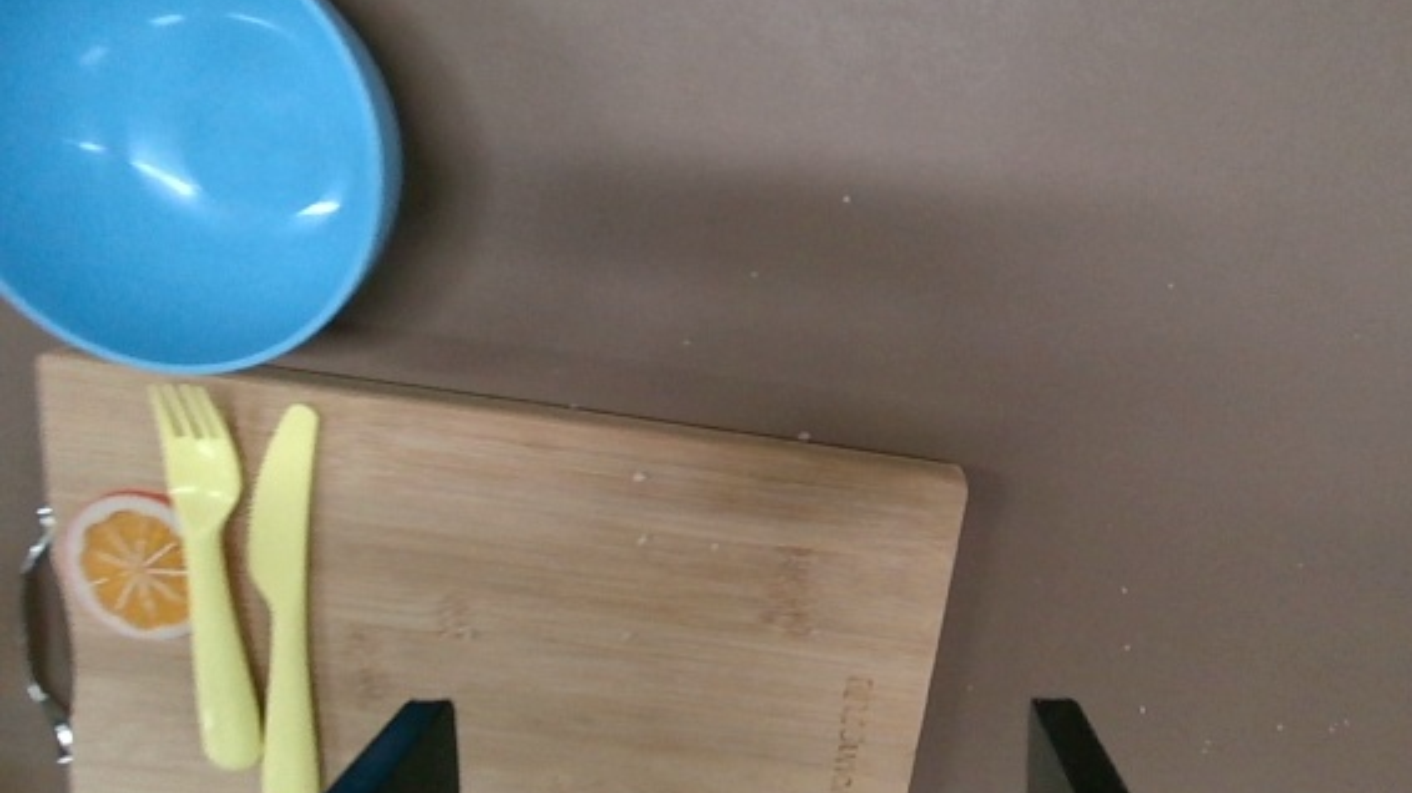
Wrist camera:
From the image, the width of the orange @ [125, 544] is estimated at 4.4 cm.
